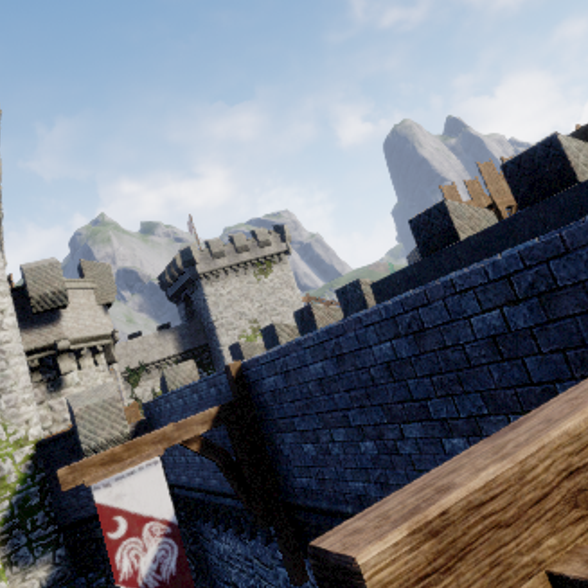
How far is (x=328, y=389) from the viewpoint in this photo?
8.66 meters

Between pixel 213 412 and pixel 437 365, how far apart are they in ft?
19.6

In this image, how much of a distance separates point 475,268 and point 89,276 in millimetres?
24345

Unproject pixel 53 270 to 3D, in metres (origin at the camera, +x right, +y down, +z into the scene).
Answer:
(-9.63, -1.15, 24.23)

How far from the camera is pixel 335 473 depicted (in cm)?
917

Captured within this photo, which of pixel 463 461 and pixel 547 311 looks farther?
pixel 547 311

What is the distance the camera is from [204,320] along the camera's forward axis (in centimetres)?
5806

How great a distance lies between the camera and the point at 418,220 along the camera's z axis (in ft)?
40.3

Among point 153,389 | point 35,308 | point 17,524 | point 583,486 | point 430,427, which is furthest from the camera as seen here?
point 153,389

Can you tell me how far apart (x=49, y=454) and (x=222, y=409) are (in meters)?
10.4

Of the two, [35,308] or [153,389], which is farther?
[153,389]

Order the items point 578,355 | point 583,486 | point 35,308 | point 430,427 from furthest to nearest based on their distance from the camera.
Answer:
1. point 35,308
2. point 430,427
3. point 578,355
4. point 583,486

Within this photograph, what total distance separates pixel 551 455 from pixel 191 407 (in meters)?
14.2

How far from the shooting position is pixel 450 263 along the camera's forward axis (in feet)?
35.7

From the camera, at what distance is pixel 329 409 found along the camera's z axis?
8773 mm

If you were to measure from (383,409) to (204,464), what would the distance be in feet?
29.7

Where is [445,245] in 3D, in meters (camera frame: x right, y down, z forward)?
(3.18, -1.06, 11.77)

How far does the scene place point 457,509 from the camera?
4.70 ft

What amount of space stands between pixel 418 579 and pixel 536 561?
1.15ft

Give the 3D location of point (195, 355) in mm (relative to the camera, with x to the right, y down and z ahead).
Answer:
(-9269, 5406, 58156)

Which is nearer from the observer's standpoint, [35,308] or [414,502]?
[414,502]

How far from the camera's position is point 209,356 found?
58667 millimetres

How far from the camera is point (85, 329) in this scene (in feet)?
84.7
